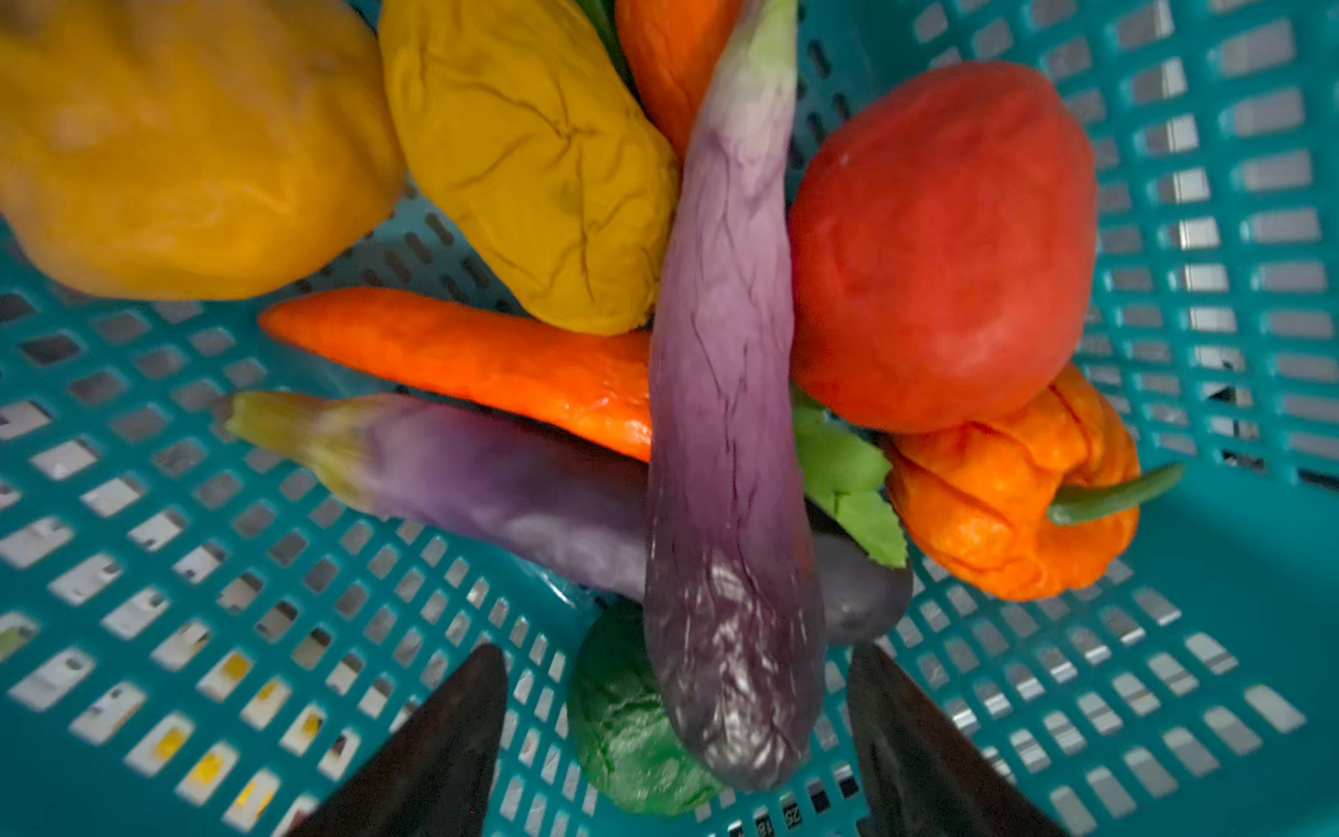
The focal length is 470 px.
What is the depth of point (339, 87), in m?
0.097
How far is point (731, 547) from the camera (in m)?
0.093
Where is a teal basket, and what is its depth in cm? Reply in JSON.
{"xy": [234, 626], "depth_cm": 10.9}
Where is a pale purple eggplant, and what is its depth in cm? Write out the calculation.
Pixel: (736, 643)
Edges: (710, 86), (742, 789)
Size in pixels = √((742 − 710)² + (789 − 86)²) = 704 px
Real size ≈ 14.1 cm
Depth = focal length × real size ÷ size in pixels = 470 × 14.1 ÷ 704 = 9.4 cm
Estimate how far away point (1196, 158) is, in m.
0.092
